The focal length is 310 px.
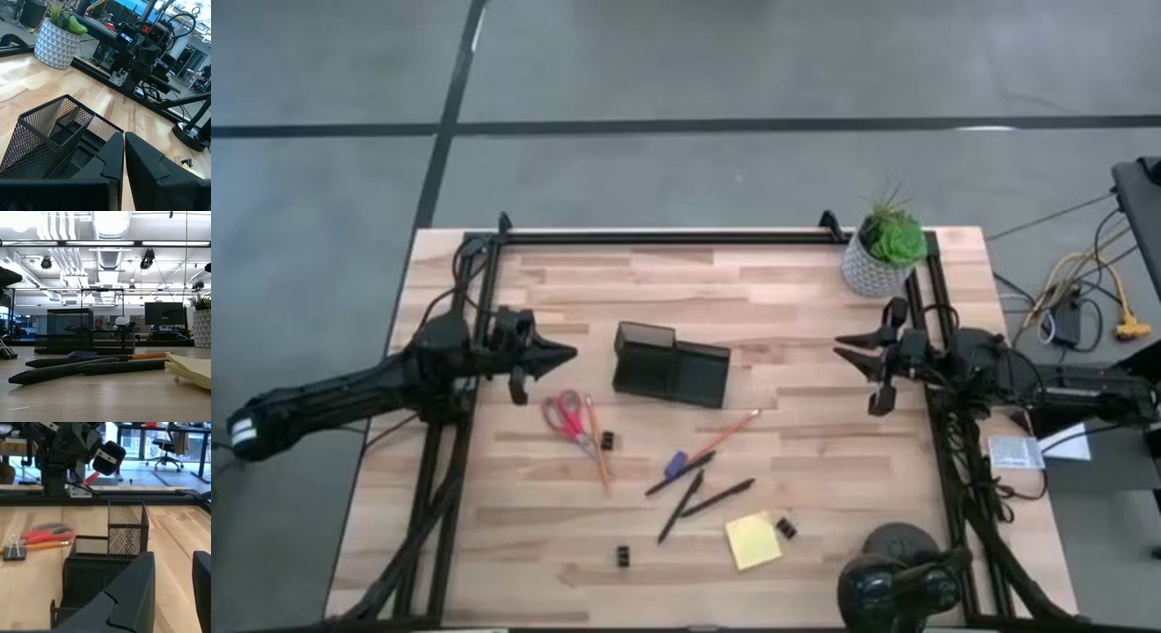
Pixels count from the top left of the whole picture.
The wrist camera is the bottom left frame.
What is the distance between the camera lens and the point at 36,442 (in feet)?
1.89

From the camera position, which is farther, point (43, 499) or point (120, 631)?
point (43, 499)

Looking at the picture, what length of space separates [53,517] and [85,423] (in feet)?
0.69

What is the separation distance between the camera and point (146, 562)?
0.306ft

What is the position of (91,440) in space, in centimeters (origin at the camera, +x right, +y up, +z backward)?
(-2.4, 15.8, -56.9)

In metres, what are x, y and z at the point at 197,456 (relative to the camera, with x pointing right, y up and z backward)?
(1.380, 1.052, -4.469)

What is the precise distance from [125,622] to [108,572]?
35.4 cm

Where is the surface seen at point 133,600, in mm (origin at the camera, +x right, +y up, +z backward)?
(6, -16, -70)

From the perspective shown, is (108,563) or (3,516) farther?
(3,516)

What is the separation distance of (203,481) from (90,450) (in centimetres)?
396.9

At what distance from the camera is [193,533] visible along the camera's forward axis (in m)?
0.63

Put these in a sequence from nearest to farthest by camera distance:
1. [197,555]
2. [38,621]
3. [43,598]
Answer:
[197,555]
[38,621]
[43,598]

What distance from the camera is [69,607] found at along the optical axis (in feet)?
1.23

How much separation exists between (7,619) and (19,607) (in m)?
0.02

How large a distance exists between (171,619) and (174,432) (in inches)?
167.15

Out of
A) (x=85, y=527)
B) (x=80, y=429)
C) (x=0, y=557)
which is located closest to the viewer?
(x=0, y=557)

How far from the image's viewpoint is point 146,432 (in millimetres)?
4395

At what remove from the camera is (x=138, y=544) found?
453 millimetres

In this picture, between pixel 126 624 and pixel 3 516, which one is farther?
pixel 3 516

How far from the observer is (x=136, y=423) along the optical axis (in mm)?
4155

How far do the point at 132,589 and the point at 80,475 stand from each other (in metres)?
0.72

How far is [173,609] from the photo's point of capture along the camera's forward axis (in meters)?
0.40

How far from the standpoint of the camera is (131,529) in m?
0.44
